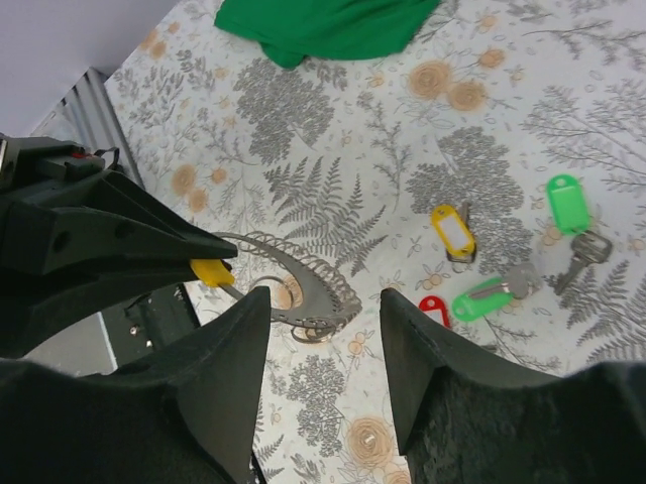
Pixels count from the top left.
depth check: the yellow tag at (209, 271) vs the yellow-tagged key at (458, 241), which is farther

The yellow-tagged key.

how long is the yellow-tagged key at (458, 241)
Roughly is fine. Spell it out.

Two inches.

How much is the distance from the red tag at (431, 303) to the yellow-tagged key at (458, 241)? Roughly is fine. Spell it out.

Two inches.

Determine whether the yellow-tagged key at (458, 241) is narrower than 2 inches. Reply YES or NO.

YES.

